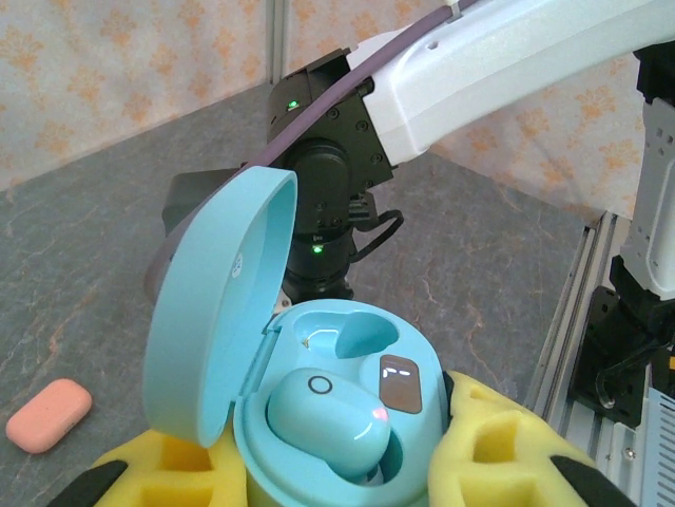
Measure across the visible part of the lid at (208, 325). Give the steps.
True span ~ 4.8 cm
Edges: (172, 434), (261, 167)
Span in pixels = sqrt((261 - 172)**2 + (434 - 167)**2) = 281 px
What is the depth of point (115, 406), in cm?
38.1
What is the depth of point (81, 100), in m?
0.619
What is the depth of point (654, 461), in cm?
40.7
